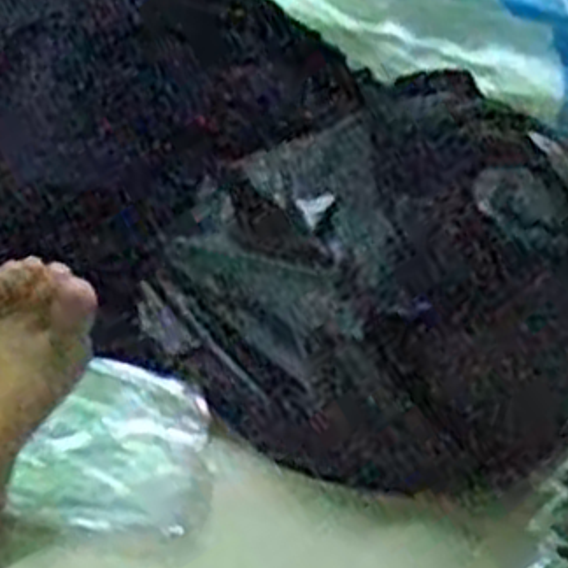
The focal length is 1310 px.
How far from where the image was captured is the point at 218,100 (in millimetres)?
1053

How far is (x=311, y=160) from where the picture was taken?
0.916 meters

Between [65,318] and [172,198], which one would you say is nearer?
[65,318]

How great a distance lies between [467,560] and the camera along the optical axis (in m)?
0.795

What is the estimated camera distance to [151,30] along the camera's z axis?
111.0 cm

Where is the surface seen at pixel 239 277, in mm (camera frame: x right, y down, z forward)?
(-32, -5, 945)

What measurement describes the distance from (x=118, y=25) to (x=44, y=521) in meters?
0.480

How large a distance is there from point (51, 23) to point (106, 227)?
10.09 inches

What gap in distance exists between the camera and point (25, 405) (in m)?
0.784

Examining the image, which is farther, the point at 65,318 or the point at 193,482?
the point at 193,482

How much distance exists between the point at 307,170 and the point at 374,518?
9.52 inches

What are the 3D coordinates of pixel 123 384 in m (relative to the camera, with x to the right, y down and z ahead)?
(-0.118, 0.074, 0.960)

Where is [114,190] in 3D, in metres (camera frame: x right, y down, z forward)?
(-0.134, -0.074, 1.032)

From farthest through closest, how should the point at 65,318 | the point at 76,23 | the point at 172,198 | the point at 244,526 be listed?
the point at 76,23
the point at 172,198
the point at 244,526
the point at 65,318

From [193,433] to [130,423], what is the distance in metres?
0.048

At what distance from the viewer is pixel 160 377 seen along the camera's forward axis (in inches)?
37.75

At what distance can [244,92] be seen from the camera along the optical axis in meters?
1.066

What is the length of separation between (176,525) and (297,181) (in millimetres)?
250

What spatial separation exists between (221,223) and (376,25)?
50.9 cm

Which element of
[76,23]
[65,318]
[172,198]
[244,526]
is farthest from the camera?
[76,23]

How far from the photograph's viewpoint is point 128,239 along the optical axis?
0.991m

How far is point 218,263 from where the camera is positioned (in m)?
0.954
